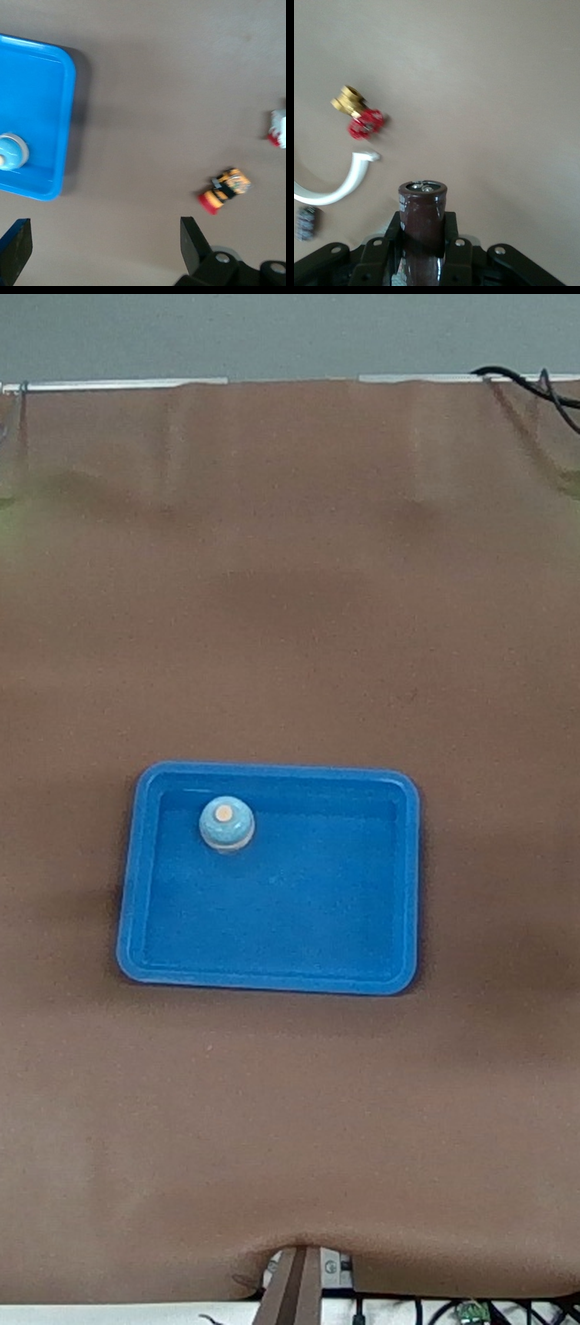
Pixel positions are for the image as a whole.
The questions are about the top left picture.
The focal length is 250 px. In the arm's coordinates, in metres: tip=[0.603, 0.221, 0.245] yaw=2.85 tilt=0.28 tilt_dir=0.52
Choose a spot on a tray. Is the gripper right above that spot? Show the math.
Tray: at (66, 104)
Spot straight below the gripper: (144, 119)
Error right in the picture ≈ -0.113 m
Error up in the picture ≈ 0.029 m
Picture right, in the arm's axes = (cos(yaw), sin(yaw)) = (cos(2.85), sin(2.85)) = (-0.958, 0.287)
Picture up, in the arm's axes = (-sin(yaw), cos(yaw)) = (-0.287, -0.958)
Move = error right × picture right + error up × picture up = -0.113 × (-0.958, 0.287) + 0.029 × (-0.287, -0.958) = (0.100, -0.060) m
Goal = tip + move = (0.603, 0.221) + (0.100, -0.060) = (0.703, 0.161) m
Length of the move = √(0.100² + (-0.060)²) = 0.117 m
Lined up (within 0.02 m)? 0.117 ≥ 0.02, so no
